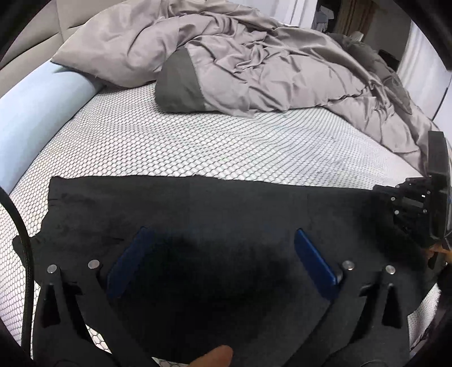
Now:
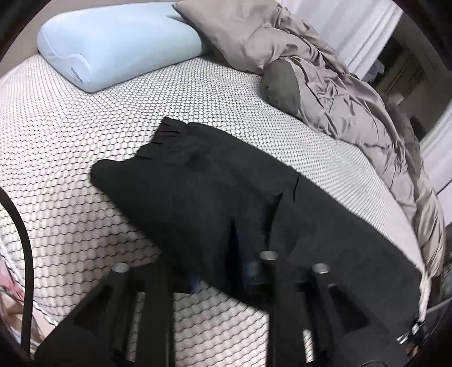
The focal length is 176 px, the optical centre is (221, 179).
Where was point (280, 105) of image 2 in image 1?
[178, 109]
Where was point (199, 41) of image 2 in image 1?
[85, 81]
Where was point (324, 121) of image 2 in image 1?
[254, 98]
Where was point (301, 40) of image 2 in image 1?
[201, 15]
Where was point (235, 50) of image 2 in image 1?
[119, 70]
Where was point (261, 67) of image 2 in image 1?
[160, 69]
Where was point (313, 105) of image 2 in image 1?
[226, 85]
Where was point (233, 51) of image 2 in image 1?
[118, 72]
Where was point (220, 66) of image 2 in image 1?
[116, 93]
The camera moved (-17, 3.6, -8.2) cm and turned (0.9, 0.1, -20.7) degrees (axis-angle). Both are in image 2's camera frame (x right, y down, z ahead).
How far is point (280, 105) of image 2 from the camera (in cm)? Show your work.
Same point in image 1: (178, 109)
Lens distortion: too large to triangulate
Depth ≈ 38.2 cm
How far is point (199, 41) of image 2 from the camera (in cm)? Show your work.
Same point in image 1: (85, 81)
Lens distortion: too large to triangulate
Depth ≈ 36.0 cm
